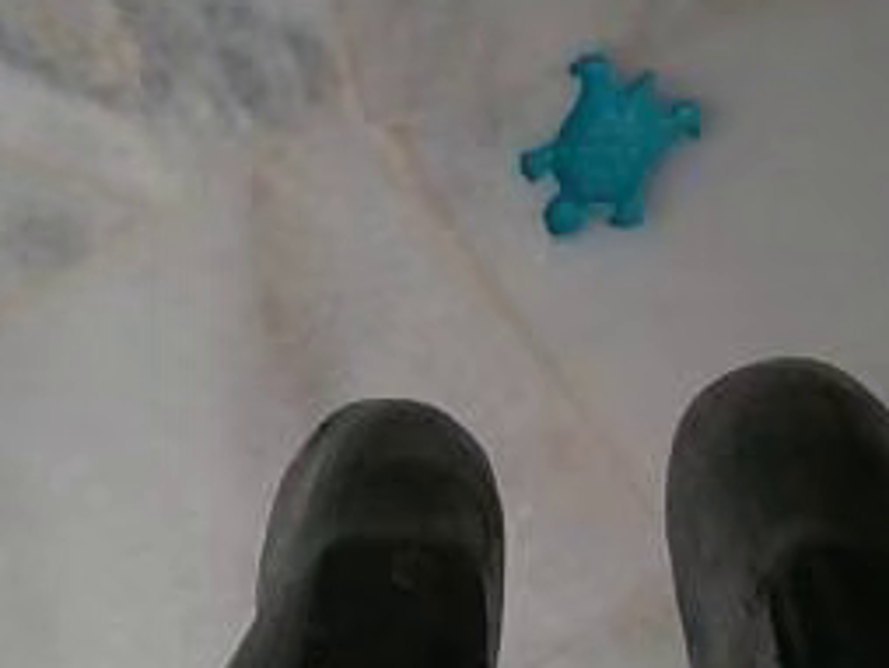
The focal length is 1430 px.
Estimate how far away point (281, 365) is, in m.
0.68
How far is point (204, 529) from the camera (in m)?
0.67
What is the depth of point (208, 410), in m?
0.68
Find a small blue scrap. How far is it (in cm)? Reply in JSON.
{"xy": [621, 127], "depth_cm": 66.2}
